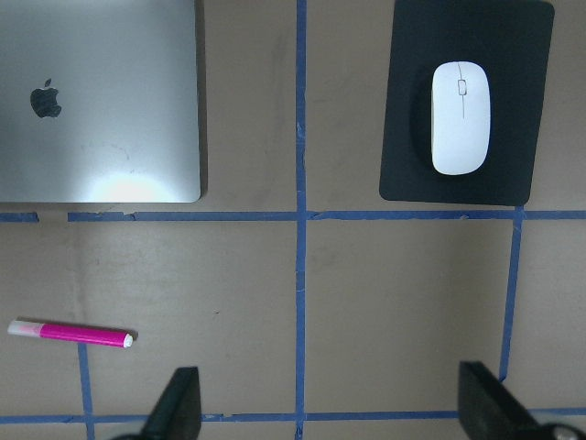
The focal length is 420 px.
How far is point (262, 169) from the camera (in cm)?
44.9
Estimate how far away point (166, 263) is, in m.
0.464
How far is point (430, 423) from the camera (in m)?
0.506
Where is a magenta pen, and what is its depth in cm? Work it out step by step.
Location: (114, 338)
Edge pixels: (9, 326), (132, 340)
Size in the image = √((132 − 9)² + (340 − 326)²) = 124 px
Physical size ≈ 13.7 cm
Distance from the camera = focal length × physical size ÷ size in the image = 420 × 13.7 ÷ 124 = 46.4 cm
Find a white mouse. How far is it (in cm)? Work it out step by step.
Location: (461, 93)
Edge pixels: (461, 61), (461, 173)
Size in the image = 173 − 61 = 112 px
Physical size ≈ 11.1 cm
Distance from the camera = focal length × physical size ÷ size in the image = 420 × 11.1 ÷ 112 = 41.6 cm
